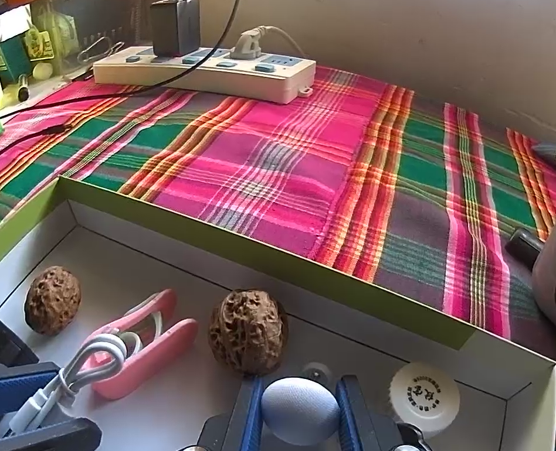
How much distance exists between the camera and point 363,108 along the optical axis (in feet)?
1.06

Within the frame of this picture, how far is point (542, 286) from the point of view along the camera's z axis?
0.15m

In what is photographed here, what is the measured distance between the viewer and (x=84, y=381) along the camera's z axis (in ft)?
0.33

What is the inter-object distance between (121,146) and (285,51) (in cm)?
27.3

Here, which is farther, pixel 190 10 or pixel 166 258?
pixel 190 10

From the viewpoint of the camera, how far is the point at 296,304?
140mm

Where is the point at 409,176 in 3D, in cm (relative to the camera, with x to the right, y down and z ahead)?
(9.1, -3.7, 24.1)

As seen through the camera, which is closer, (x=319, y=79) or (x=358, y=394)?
(x=358, y=394)

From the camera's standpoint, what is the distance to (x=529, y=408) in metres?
0.10

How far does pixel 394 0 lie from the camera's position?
38.1cm

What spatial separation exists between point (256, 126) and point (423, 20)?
29.0 cm

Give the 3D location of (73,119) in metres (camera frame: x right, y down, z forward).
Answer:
(-0.198, -0.113, 0.304)

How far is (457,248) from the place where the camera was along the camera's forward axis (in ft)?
0.61

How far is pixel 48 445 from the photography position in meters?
0.08

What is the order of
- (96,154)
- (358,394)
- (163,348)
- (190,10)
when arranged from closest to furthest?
(358,394), (163,348), (96,154), (190,10)

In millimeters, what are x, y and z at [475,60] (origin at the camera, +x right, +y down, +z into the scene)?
(240, -223, 375)

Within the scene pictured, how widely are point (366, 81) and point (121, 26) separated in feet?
1.32

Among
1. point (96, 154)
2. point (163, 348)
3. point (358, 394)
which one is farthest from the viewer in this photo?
point (96, 154)

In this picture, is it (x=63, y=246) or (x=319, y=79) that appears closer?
(x=63, y=246)

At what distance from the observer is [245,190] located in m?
0.21

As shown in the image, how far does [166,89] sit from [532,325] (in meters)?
0.37

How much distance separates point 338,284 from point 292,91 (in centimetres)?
24.1

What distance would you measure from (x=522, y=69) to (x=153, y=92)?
427 mm
